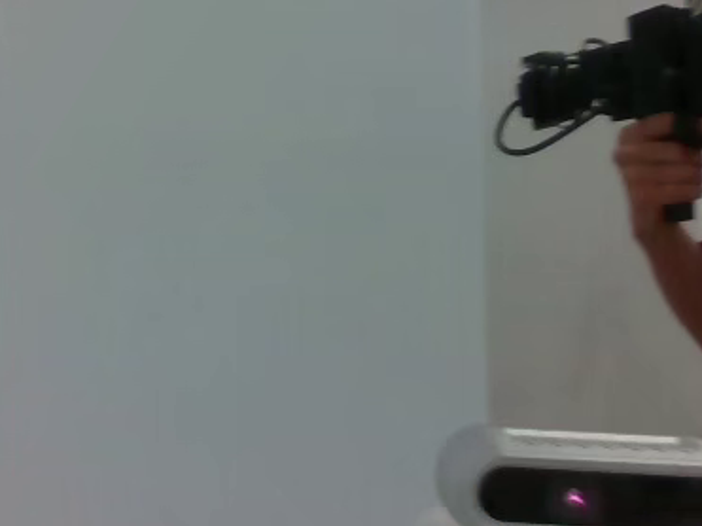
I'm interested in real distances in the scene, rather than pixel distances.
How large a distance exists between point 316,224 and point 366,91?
0.103 metres

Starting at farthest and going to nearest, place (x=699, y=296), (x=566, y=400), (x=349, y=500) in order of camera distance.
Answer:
1. (x=566, y=400)
2. (x=699, y=296)
3. (x=349, y=500)

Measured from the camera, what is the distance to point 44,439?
79.3cm

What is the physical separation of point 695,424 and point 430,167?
40.80 inches

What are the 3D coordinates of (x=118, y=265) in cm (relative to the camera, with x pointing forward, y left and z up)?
(80.8, 16.5, -0.2)

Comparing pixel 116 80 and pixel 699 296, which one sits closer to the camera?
pixel 116 80

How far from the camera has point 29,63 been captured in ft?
2.695

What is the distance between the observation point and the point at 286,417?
31.27 inches

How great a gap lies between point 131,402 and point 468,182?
282mm

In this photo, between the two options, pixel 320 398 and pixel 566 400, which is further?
pixel 566 400

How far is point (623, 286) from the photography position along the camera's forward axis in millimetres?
1742

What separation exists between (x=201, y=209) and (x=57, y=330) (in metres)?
0.133

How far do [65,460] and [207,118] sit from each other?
0.261 m

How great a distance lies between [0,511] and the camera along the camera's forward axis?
78.7 centimetres

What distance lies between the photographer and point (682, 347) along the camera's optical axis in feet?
5.676

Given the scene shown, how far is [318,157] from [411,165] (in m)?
0.066

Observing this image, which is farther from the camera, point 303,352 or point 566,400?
point 566,400

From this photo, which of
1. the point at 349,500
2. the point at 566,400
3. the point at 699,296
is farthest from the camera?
the point at 566,400

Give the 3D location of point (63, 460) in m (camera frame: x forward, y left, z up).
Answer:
(0.791, 0.198, -0.137)

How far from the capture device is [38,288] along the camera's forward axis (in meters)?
0.805

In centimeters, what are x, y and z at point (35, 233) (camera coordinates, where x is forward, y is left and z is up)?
(80.9, 22.6, 2.1)

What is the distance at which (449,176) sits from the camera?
821 millimetres

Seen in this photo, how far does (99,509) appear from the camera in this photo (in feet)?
2.583
